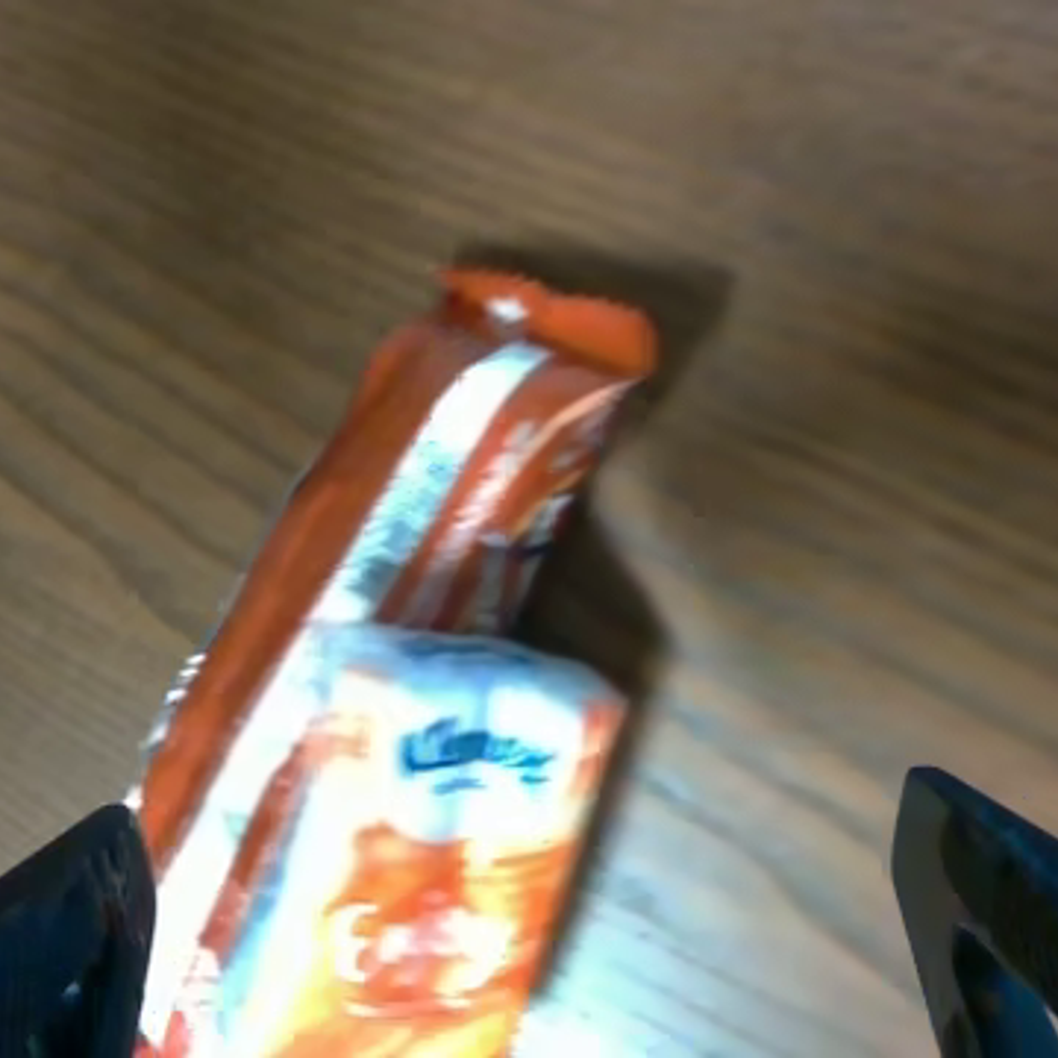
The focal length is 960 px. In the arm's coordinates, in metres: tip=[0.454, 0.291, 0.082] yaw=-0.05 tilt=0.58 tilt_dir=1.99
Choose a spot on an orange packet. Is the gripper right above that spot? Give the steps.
Orange packet: at (451, 501)
Where the gripper would land: (608, 771)
Error right in the picture: about -0.026 m
Error up in the picture: about 0.045 m
Picture right, in the arm's axes = (cos(yaw), sin(yaw)) = (cos(-0.05), sin(-0.05)) = (0.999, -0.050)
Picture up, in the arm's axes = (-sin(yaw), cos(yaw)) = (0.050, 0.999)
Move = error right * picture right + error up * picture up = -0.026 * (0.999, -0.050) + 0.045 * (0.050, 0.999) = (-0.024, 0.046) m
Goal = tip + move = (0.454, 0.291) + (-0.024, 0.046) = (0.430, 0.337) m
Length of the move = sqrt((-0.024)^2 + 0.046^2) = 0.052 m
Lined up (within 0.02 m)? 0.052 >= 0.02, so no
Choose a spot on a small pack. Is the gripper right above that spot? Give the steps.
Small pack: at (451, 856)
Where the gripper would land: (608, 771)
Error right in the picture: about -0.021 m
Error up in the picture: about -0.011 m
Picture right, in the arm's axes = (cos(yaw), sin(yaw)) = (cos(-0.05), sin(-0.05)) = (0.999, -0.050)
Picture up, in the arm's axes = (-sin(yaw), cos(yaw)) = (0.050, 0.999)
Move = error right * picture right + error up * picture up = -0.021 * (0.999, -0.050) + (-0.011) * (0.050, 0.999) = (-0.022, -0.010) m
Goal = tip + move = (0.454, 0.291) + (-0.022, -0.010) = (0.432, 0.281) m
Length of the move = sqrt((-0.022)^2 + (-0.010)^2) = 0.024 m
Lined up (within 0.02 m)? 0.024 >= 0.02, so no
